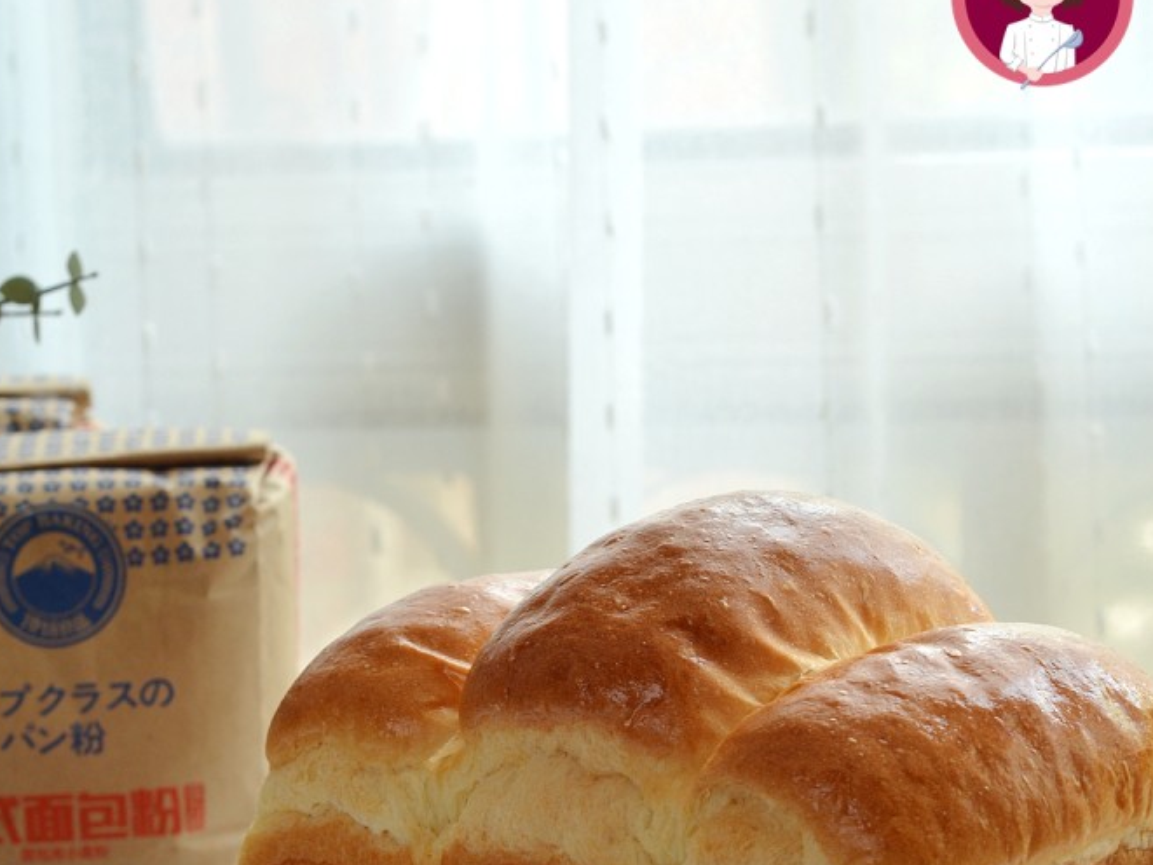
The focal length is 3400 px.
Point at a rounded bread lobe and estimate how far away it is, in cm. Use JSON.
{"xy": [709, 618], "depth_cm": 64.5}
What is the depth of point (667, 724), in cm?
63.6
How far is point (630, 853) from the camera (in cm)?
64.8
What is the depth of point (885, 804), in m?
0.606
